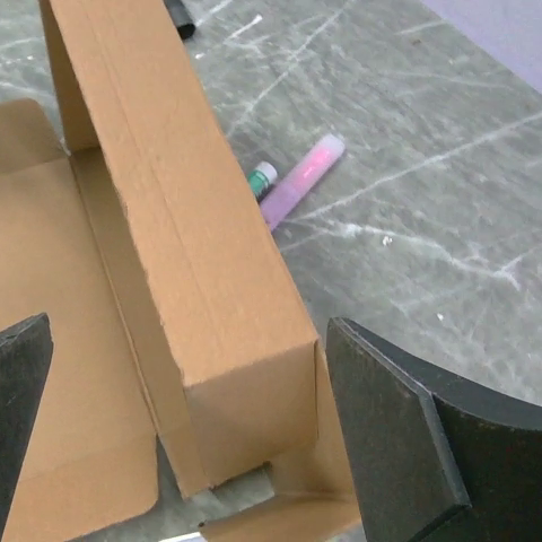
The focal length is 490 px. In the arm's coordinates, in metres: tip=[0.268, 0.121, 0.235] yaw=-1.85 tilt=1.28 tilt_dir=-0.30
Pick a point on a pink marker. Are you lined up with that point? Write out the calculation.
Pink marker: pixel (293, 186)
Where the gripper would land if lowered vertically: (186, 359)
Offset right in the picture ≈ 0.089 m
Offset up in the picture ≈ 0.190 m
Picture right, in the arm's axes = (cos(yaw), sin(yaw)) = (cos(-1.85), sin(-1.85)) = (-0.276, -0.961)
Picture up, in the arm's axes = (-sin(yaw), cos(yaw)) = (0.961, -0.276)
Move = offset right · picture right + offset up · picture up = 0.089 · (-0.276, -0.961) + 0.190 · (0.961, -0.276) = (0.158, -0.138) m
New position = tip + move = (0.268, 0.121) + (0.158, -0.138) = (0.426, -0.017) m
Distance to move = √(0.158² + (-0.138)²) = 0.210 m
Lined up (within 0.02 m)? 0.210 ≥ 0.02, so no
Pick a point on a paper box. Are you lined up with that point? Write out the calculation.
Paper box: pixel (104, 232)
Where the gripper would land if lowered vertically: (186, 359)
Offset right in the picture ≈ -0.068 m
Offset up in the picture ≈ 0.148 m
Picture right, in the arm's axes = (cos(yaw), sin(yaw)) = (cos(-1.85), sin(-1.85)) = (-0.276, -0.961)
Picture up, in the arm's axes = (-sin(yaw), cos(yaw)) = (0.961, -0.276)
Move = offset right · picture right + offset up · picture up = -0.068 · (-0.276, -0.961) + 0.148 · (0.961, -0.276) = (0.161, 0.025) m
New position = tip + move = (0.268, 0.121) + (0.161, 0.025) = (0.429, 0.146) m
Distance to move = √(0.161² + 0.025²) = 0.163 m
Lined up (within 0.02 m)? 0.163 ≥ 0.02, so no
